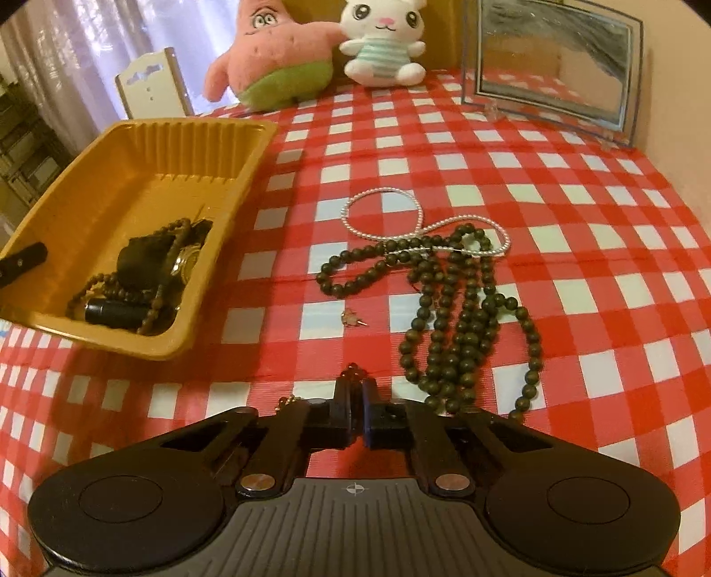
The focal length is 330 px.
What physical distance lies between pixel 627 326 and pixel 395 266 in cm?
16.5

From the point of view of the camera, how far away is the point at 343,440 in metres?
0.09

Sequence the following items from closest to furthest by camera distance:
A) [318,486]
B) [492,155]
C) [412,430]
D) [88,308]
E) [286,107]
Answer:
1. [318,486]
2. [412,430]
3. [88,308]
4. [492,155]
5. [286,107]

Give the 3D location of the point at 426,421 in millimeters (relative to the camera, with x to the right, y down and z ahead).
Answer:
(19, 30, 83)

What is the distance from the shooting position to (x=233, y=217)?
0.22 meters

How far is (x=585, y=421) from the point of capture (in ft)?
0.45

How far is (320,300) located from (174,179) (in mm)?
258

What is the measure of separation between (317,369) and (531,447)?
13.5 cm

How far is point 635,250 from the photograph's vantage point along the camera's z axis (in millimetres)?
191

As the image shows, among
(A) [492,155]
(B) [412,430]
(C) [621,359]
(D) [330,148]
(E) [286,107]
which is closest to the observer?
(B) [412,430]

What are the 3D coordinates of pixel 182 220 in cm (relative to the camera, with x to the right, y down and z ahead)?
(-15.7, -7.9, 26.6)

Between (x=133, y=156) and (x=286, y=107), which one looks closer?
(x=133, y=156)

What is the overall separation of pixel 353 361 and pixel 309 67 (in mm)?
436

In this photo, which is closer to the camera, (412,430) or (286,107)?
(412,430)

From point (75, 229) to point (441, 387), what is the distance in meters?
0.35

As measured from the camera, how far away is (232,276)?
241 mm

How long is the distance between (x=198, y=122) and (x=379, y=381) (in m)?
0.32

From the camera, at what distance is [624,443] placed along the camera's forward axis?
0.406 feet

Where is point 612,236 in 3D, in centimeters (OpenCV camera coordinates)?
(20.4, -5.7, 20.2)

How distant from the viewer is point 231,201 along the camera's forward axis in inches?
8.73

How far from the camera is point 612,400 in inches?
5.49

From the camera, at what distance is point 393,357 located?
18.3cm

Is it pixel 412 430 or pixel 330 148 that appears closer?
pixel 412 430
